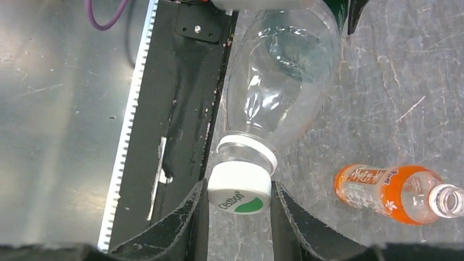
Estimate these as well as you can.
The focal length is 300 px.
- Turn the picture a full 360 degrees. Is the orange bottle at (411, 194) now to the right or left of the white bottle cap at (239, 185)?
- Right.
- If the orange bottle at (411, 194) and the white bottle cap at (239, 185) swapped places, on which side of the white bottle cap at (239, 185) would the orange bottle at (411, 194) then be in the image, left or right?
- Left.
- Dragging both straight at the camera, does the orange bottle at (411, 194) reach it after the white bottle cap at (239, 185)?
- Yes.
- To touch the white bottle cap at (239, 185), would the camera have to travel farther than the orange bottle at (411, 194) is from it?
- No.
